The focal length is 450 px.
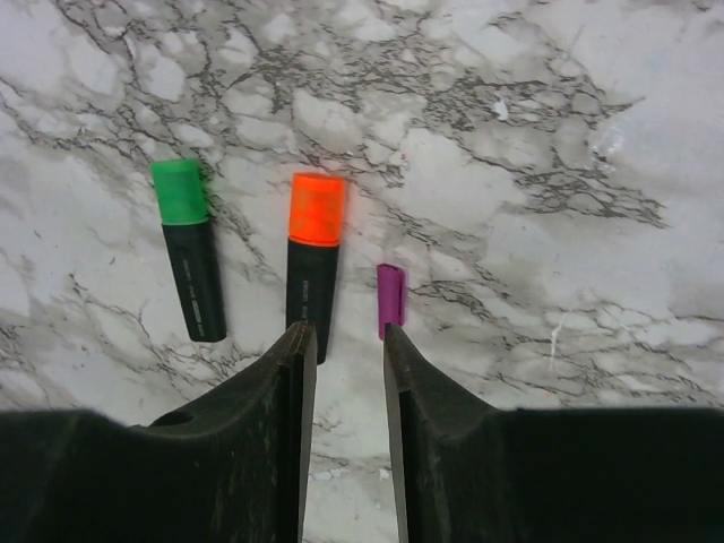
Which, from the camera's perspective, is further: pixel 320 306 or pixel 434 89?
pixel 320 306

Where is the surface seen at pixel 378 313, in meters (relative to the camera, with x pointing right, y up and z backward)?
(0.007, -0.022, -0.247)

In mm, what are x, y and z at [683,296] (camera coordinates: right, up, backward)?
(153, -11, -210)

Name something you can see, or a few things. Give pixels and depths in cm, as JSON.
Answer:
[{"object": "cap", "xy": [390, 300], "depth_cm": 23.3}]

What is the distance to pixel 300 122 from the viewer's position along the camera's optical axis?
0.22 meters

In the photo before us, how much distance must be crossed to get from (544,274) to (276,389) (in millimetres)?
172

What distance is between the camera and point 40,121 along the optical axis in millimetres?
257

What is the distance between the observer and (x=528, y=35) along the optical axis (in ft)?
0.63

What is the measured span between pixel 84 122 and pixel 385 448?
262 millimetres

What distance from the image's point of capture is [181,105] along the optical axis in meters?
0.23

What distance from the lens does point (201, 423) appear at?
6.7 centimetres

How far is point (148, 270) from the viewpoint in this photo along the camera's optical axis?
27.3 centimetres

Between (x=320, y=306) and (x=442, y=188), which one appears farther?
(x=320, y=306)

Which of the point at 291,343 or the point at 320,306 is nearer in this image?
the point at 291,343

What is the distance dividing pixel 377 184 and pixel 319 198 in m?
0.03

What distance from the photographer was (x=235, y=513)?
0.06 meters

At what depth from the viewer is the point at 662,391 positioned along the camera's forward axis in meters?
0.23

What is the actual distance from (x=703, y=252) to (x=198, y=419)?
0.23 m
